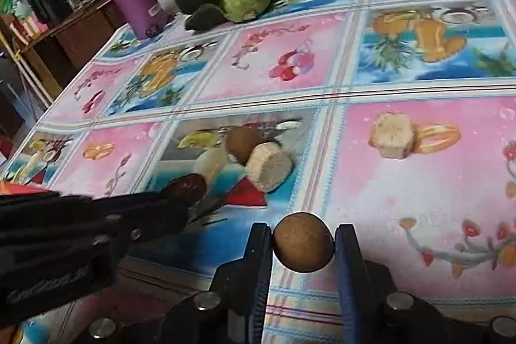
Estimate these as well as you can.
Input: If the items were listed from top to bottom as they appear in the image, would the chunks come before the small round brown fruit @ 303,242?
Output: yes
Input: With fake shallow focus locked on the nearest part of the scene, which of the small round brown fruit @ 303,242 or the chunks would look softer?
Output: the chunks
Input: Would `dist(the small round brown fruit @ 303,242) > dist(the chunks)` evaluate to true, with dist measured from the camera?
Output: no
